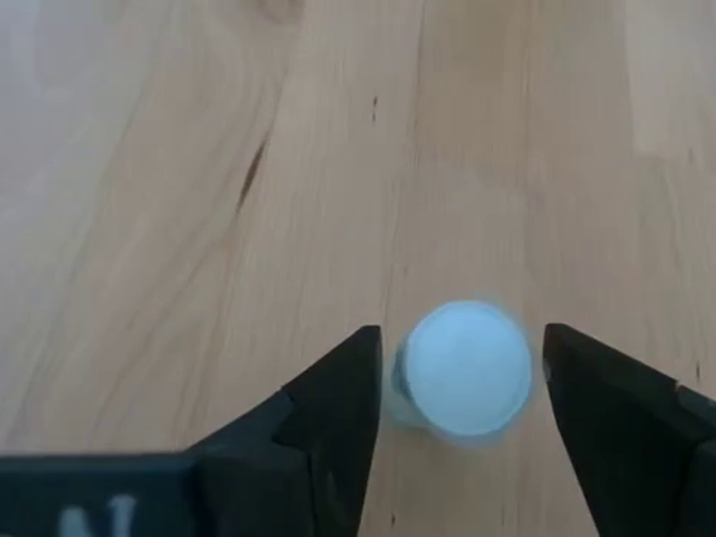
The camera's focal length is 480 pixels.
[request] Give me the width of the small pale green medicine bottle, please. I need it in inches.
[reply] 1
[request] How far away does the small pale green medicine bottle sit from the point where this was shot in inches?
[reply] 4
